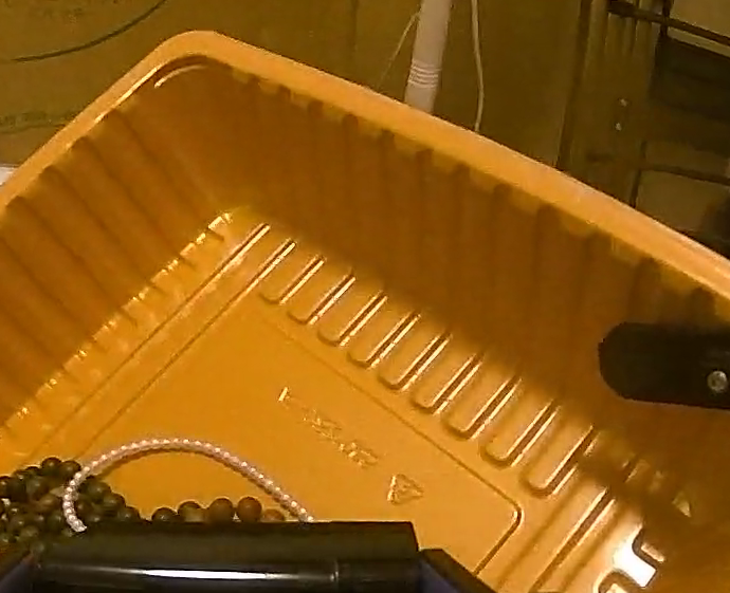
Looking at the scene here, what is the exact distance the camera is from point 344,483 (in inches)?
9.33

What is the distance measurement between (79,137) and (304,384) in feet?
0.392

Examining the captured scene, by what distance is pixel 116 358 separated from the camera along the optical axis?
0.932ft

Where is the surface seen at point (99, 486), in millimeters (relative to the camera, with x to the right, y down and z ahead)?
(-87, 63, 245)

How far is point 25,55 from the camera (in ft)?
1.573

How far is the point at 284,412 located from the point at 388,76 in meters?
0.853

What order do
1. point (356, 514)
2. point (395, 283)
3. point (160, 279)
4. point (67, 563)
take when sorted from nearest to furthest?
1. point (67, 563)
2. point (356, 514)
3. point (395, 283)
4. point (160, 279)

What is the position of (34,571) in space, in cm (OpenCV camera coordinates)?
(-5.7, 4.8, 12.3)

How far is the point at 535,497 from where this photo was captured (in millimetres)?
221

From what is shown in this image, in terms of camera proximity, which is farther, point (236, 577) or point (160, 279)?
point (160, 279)

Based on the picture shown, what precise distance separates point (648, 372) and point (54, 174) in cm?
20.7

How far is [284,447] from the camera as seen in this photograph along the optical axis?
0.815 feet

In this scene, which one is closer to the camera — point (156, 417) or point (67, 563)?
point (67, 563)

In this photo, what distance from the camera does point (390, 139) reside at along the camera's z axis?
9.05 inches

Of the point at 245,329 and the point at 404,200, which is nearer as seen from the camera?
the point at 404,200

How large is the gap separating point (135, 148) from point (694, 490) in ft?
0.731

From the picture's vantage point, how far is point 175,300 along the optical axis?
0.966 ft

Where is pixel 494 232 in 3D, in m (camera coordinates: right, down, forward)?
(0.036, -0.018, 0.219)

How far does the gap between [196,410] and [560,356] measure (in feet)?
0.403

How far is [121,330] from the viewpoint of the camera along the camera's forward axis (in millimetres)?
291

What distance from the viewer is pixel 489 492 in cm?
22.6

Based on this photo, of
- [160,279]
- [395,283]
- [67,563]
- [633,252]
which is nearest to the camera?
[67,563]

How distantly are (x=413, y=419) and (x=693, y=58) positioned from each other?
3.036 feet
